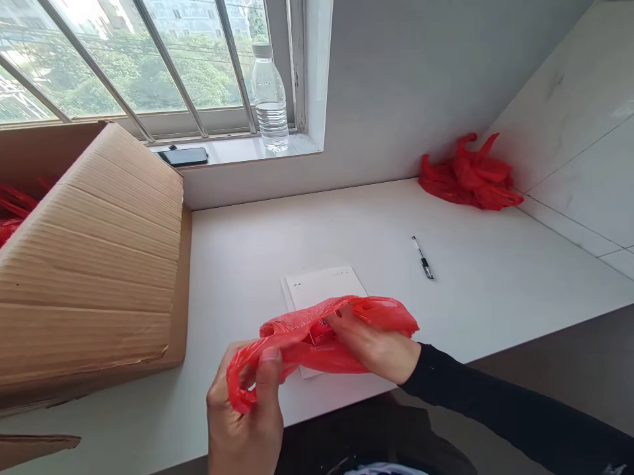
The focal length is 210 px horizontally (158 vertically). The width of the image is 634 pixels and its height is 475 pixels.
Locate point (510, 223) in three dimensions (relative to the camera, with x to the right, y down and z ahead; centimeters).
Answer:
(52.3, -5.1, 57.5)

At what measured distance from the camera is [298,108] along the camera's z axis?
0.533 metres

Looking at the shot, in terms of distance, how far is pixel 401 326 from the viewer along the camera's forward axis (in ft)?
0.864

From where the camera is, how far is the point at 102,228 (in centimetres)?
23.2

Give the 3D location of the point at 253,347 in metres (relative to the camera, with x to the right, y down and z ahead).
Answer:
(-0.052, 0.119, 0.169)

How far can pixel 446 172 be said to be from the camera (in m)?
0.661

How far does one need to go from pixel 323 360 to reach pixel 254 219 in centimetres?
45.0

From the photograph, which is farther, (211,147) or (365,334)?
(211,147)

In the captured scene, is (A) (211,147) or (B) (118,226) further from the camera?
(A) (211,147)

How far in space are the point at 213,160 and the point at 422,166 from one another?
2.087 ft

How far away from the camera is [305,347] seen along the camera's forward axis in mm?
269

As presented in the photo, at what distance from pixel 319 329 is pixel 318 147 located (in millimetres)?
555

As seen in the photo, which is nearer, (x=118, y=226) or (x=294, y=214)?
(x=118, y=226)

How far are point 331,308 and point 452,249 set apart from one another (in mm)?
404

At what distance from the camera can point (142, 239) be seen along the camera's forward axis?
0.269 metres

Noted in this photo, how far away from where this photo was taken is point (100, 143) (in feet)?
0.937

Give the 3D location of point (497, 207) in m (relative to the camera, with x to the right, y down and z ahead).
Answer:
(0.502, -0.111, 0.591)

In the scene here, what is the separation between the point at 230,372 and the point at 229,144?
66.2 cm

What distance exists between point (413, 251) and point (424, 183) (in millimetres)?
352

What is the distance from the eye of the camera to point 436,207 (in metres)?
0.619

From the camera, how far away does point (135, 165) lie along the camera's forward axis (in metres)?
0.326
